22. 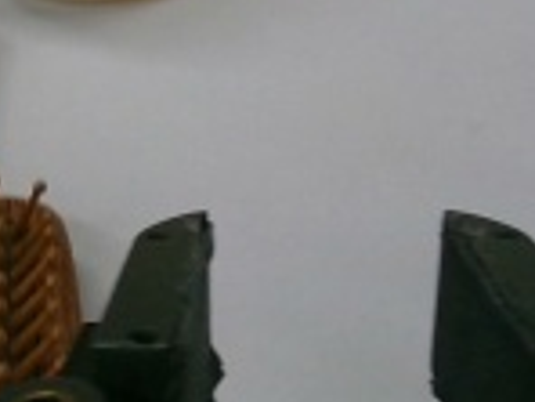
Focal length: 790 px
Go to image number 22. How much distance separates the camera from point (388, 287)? Seen from the camera, point (388, 287) lies at a depth of 188 mm.
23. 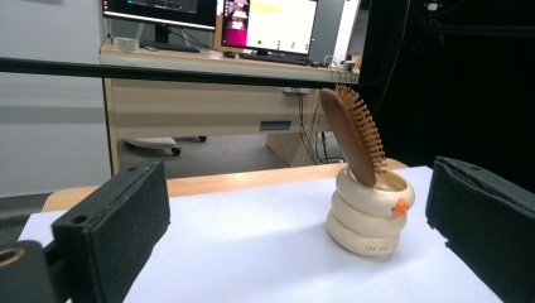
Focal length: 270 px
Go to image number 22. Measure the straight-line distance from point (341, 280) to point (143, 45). Measured in 3D, the distance from point (341, 280) to point (143, 45) is 129 mm.
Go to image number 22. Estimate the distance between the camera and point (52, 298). Point (52, 298) lies at roughly 165 mm from the camera.
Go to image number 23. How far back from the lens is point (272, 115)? Point (272, 115) appears at a camera distance of 1667 mm.
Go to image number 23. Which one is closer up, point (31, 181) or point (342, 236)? Out of point (31, 181) and point (342, 236), closest to the camera is point (342, 236).
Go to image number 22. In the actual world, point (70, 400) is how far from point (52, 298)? The Euclidean distance from point (70, 400) to point (52, 298) measures 101 mm.
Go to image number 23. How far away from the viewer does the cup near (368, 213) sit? The estimated depth of the cup near (368, 213) from the camera is 345 mm.
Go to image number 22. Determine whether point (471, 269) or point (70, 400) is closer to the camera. Of point (471, 269) and point (70, 400), the lower depth value goes to point (70, 400).
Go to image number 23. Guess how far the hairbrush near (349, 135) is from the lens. Seen from the camera, the hairbrush near (349, 135) lies at a depth of 302 mm.
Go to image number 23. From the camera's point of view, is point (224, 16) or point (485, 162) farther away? Between point (485, 162) and point (224, 16), the greater distance from the camera belongs to point (224, 16).
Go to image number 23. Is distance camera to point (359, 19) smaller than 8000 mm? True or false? True
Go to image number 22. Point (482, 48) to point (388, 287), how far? The 3D distance between point (482, 48) and point (388, 287) comes to 107 mm.
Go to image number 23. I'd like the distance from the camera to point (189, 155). The distance between the camera and point (189, 155) comes out to 1988 mm.
